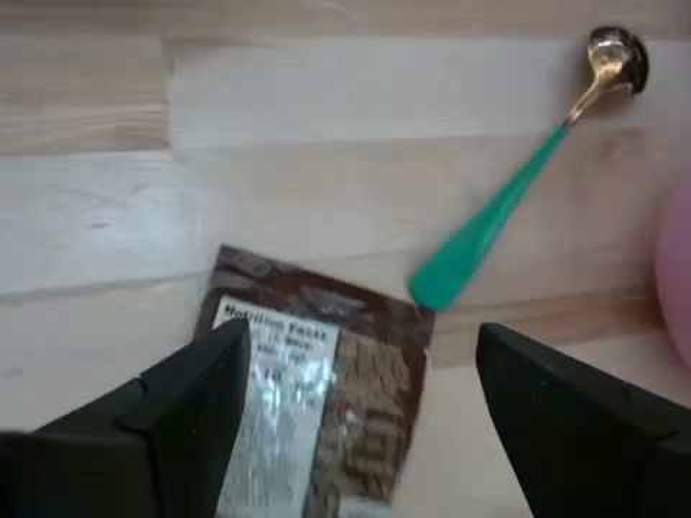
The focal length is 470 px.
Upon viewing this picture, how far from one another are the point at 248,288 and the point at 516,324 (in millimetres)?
101

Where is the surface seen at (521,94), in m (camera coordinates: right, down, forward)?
(0.075, -0.071, 0.204)

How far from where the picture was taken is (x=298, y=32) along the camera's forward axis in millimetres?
181

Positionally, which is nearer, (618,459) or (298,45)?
(618,459)

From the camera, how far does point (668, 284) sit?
0.566 feet

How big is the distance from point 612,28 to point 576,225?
0.312 feet

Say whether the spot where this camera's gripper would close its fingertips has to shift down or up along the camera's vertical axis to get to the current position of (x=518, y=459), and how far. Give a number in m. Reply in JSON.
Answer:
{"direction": "down", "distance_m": 0.019}

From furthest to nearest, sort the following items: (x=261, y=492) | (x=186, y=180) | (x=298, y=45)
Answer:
(x=298, y=45), (x=186, y=180), (x=261, y=492)

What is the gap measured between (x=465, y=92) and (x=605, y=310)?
105mm

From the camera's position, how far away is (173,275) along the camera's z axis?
5.91 inches

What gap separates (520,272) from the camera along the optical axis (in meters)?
0.185

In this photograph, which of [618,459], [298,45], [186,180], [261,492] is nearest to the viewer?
[618,459]

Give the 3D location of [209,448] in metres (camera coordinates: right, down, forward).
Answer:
(-0.023, 0.032, 0.078)

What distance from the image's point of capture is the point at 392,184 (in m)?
0.178

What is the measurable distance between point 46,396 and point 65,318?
0.076 ft

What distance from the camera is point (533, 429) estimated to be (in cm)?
8.4

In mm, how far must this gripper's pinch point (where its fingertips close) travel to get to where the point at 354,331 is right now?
51

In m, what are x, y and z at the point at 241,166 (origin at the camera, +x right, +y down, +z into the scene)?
(-0.037, -0.033, 0.164)

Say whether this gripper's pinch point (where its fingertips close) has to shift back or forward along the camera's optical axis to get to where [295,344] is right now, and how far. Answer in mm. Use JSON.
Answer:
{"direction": "forward", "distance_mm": 44}

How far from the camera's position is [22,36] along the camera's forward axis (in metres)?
0.152

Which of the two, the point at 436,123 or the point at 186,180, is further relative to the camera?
the point at 436,123

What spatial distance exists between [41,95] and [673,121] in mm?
264

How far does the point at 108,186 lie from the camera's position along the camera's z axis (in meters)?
0.150

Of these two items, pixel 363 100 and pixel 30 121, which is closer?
pixel 30 121

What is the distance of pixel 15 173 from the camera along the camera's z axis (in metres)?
0.143

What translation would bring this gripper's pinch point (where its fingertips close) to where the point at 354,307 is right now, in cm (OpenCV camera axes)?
(-0.2, -0.2, 5.3)

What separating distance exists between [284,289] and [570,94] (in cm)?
15.6
